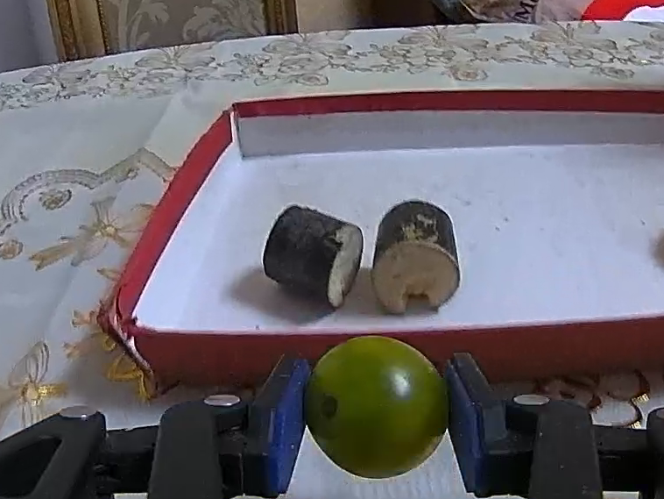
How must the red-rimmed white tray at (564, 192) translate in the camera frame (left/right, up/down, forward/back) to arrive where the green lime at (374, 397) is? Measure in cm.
left by 10.1; down by 5.0; back by 20.6
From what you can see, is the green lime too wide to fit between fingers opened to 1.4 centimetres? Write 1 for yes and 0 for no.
1
